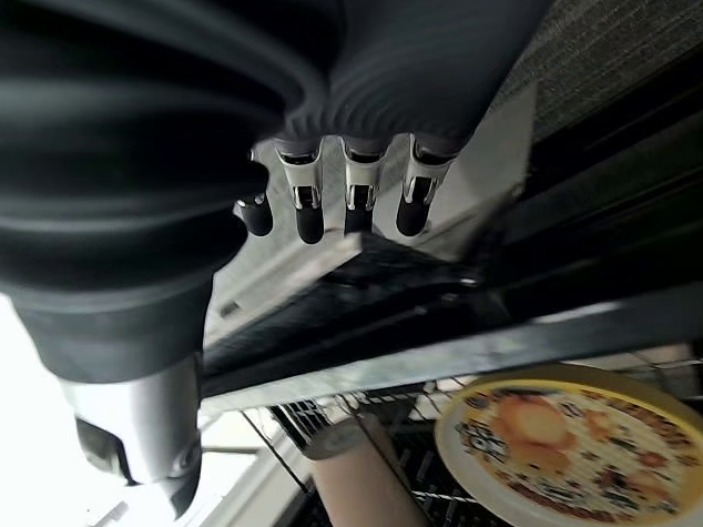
**Question:** What is the direct line distance between the surface at 693,299 and the surface at 390,52? Round it.
**Answer:** 8 centimetres

**Question:** which of the surface at 644,484 and the surface at 340,381 does the camera see from farther away
**Answer:** the surface at 644,484

**Question:** Pick the farther one: the surface at 472,308 or the surface at 197,42.
**Answer:** the surface at 472,308

**Question:** What's the as-the-crow-flies distance from the surface at 644,484 to the surface at 340,381? Round it.
**Answer:** 26 centimetres

**Question:** Is the surface at 693,299 less than 4.4 centimetres away from where the picture was taken? Return a boolean.
**Answer:** false

**Question:** How far is the surface at 390,52 from me, looking through this camera? Round it.
**Answer:** 6 centimetres

**Question:** What's the z-distance of the surface at 554,92 from the camera? Round it.
**Answer:** 55 centimetres

